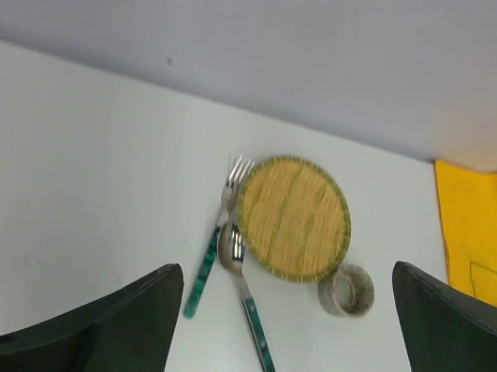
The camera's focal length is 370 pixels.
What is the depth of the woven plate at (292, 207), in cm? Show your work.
True size: about 17.6 cm
Edges: (294, 157), (294, 280)
Apparent size = 280 - 157 = 123 px
Depth = focal length * true size / apparent size = 370 * 17.6 / 123 = 52.9 cm
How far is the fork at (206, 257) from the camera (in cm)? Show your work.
True size: about 22.4 cm
Edges: (183, 315), (246, 157)
Apparent size = sqrt((246 - 183)^2 + (315 - 157)^2) = 170 px
Depth = focal length * true size / apparent size = 370 * 22.4 / 170 = 48.8 cm
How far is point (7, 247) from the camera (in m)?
0.35
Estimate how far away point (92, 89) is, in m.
0.43
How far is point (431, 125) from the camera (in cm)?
58.6
